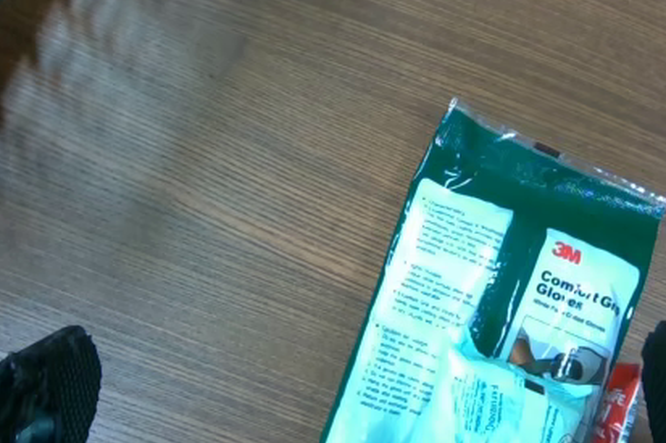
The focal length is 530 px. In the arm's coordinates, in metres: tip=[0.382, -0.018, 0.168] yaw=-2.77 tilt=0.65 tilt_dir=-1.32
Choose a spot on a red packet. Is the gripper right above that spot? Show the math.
Red packet: at (616, 418)
Spot straight below the gripper: (339, 301)
Gap right in the image ~ 0.130 m
Gap up in the image ~ -0.050 m
Image right, in the arm's axes = (cos(yaw), sin(yaw)) = (cos(-2.77), sin(-2.77)) = (-0.932, -0.363)
Image up, in the arm's axes = (-sin(yaw), cos(yaw)) = (0.363, -0.932)
Move = gap right * image right + gap up * image up = 0.130 * (-0.932, -0.363) + (-0.050) * (0.363, -0.932) = (-0.139, -0.001) m
New position = tip + move = (0.382, -0.018) + (-0.139, -0.001) = (0.243, -0.019) m
Length of the move = sqrt((-0.139)**2 + (-0.001)**2) = 0.139 m
Lined up (within 0.02 m)? 0.139 >= 0.02, so no
